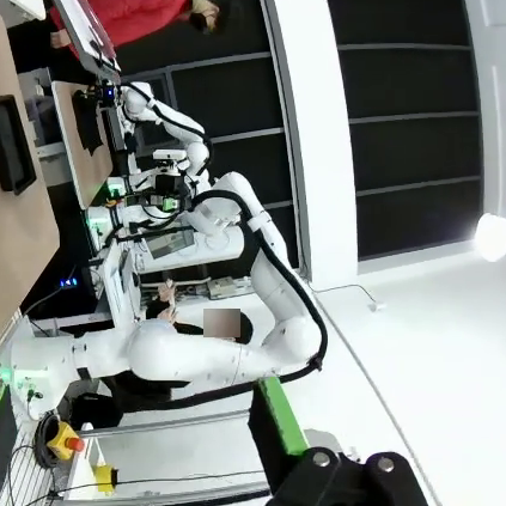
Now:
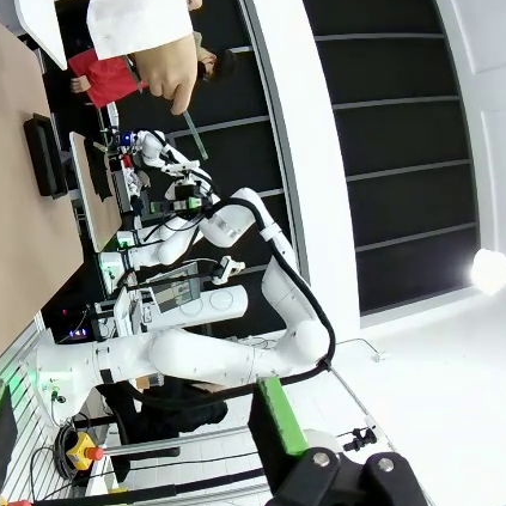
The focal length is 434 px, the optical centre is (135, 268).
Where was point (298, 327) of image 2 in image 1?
[287, 324]
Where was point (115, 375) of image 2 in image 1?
[93, 372]
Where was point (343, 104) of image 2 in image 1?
[349, 45]
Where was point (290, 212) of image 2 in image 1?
[290, 151]
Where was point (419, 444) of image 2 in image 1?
[411, 403]
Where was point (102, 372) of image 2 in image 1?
[79, 370]
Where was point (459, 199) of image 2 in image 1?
[465, 150]
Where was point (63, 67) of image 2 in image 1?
[41, 18]
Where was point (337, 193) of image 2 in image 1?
[339, 136]
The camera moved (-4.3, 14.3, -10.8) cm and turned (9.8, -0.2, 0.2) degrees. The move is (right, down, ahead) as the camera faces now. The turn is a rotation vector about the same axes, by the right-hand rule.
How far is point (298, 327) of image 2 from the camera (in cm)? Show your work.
Same point in image 1: (287, 324)
Lens distortion: too large to triangulate
Depth by eye ≈ 101.1 cm
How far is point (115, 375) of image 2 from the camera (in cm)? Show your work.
Same point in image 1: (93, 372)
Lens distortion: small
With the camera's turn undone = (93, 372) rotated by (-9.8, 0.2, -0.2) degrees = (93, 455)
Shift in y = 455 - 375 = 80 px
Pixels from centre = 455 - 268 = 187 px
Depth = (focal length * move down - pixels from centre * move ahead) / shift = (434 * 14.3 - 187 * (-10.8)) / 80 = (6206.2 - (-2019.6)) / 80 = 8225.8 / 80 = 102.8 cm
